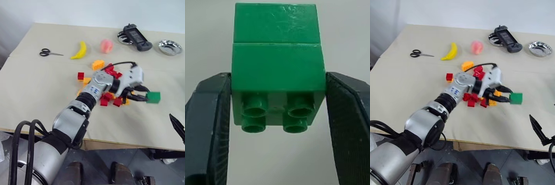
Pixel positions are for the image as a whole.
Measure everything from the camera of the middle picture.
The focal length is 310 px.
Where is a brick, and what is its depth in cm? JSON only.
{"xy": [278, 65], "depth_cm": 9.7}
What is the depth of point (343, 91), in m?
0.08
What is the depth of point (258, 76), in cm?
9.5
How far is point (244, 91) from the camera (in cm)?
9.4
